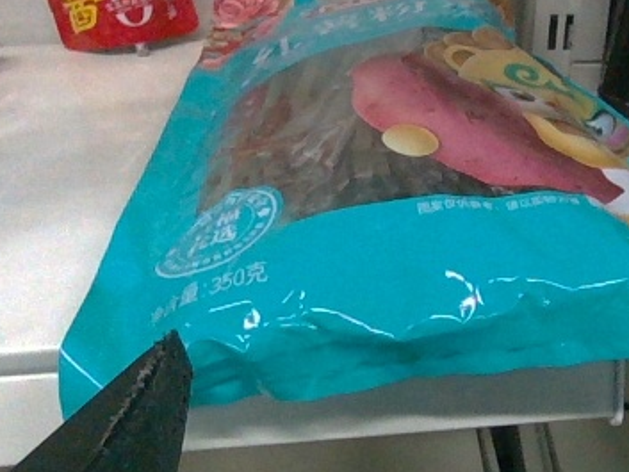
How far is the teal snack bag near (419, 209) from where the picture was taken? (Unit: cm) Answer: Its depth is about 21.2 cm.
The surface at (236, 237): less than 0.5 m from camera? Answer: Yes.
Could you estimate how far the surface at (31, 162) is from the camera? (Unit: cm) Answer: 36.4 cm, roughly.
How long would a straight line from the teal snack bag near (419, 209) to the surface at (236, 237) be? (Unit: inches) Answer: 2.2 in or so.
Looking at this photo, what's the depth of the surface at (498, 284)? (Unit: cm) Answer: Approximately 18.7 cm.
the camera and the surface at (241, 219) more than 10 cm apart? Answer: Yes.
